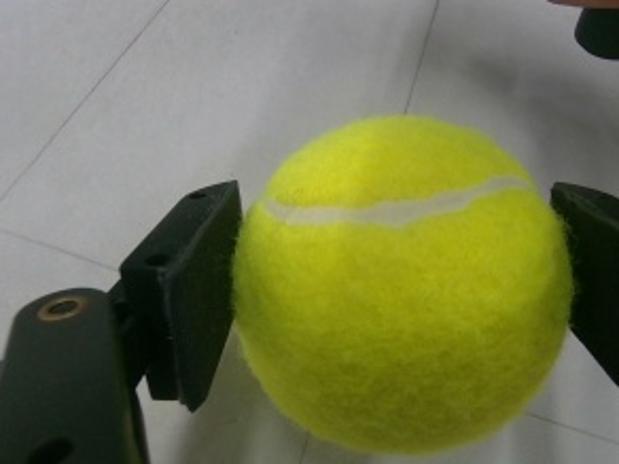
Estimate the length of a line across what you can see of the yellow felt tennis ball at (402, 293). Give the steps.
Real size ≈ 5.0 cm
Edges: (402, 117), (402, 452)
Apparent size = 452 - 117 = 335 px
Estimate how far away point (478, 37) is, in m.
0.206
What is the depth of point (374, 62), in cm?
17.9
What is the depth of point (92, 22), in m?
0.150
